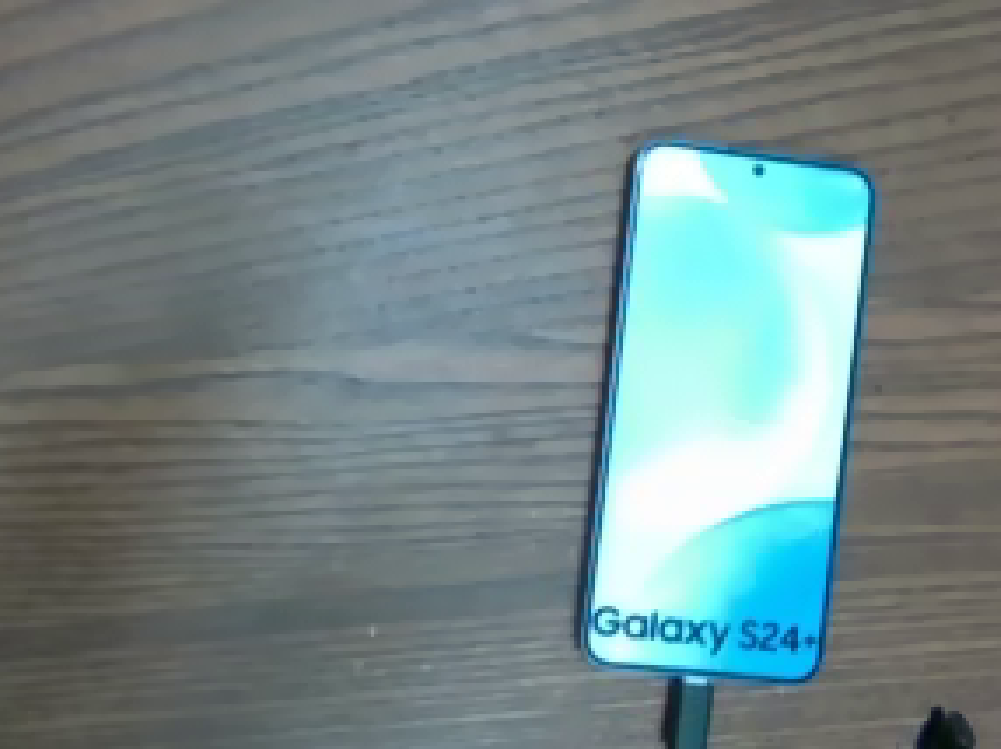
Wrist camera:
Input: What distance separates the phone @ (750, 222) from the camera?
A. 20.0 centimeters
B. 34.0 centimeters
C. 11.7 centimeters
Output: B
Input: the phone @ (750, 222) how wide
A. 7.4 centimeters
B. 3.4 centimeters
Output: A
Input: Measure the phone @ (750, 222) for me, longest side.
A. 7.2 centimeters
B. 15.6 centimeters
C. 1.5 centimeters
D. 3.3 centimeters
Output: B
